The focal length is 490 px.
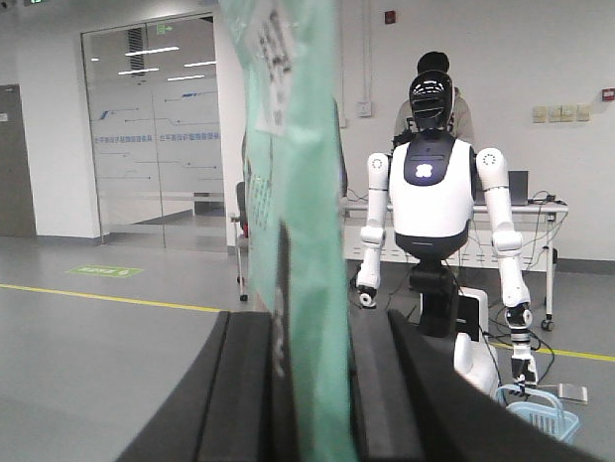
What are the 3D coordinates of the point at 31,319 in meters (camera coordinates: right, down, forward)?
(-2.048, 0.654, 3.687)

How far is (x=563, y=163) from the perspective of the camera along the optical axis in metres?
4.149

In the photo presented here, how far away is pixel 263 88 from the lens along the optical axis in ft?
0.358

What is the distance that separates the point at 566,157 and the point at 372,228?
2.862 metres

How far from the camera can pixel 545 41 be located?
13.244ft

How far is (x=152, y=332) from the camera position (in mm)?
3332

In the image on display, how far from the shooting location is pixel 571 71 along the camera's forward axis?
400.1 centimetres

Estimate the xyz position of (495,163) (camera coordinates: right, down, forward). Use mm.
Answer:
(692, -249, 1805)

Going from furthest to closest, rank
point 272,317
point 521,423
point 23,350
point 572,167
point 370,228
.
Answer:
1. point 572,167
2. point 23,350
3. point 370,228
4. point 272,317
5. point 521,423

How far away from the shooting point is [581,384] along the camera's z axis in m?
2.464

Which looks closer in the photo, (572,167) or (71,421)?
(71,421)

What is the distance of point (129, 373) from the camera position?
2763mm

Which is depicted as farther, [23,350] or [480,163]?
[23,350]

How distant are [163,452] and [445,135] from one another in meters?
1.958

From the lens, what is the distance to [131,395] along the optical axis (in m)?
2.516

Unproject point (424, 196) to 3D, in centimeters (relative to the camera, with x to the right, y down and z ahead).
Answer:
(44.0, -13.2, 184.7)

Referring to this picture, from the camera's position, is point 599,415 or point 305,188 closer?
point 305,188

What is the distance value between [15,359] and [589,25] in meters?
4.790

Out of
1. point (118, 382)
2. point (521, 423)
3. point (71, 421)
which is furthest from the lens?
point (118, 382)

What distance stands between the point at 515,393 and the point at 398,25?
363.8 cm

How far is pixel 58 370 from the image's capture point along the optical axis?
9.350 ft

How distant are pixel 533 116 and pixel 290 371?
4.617 metres
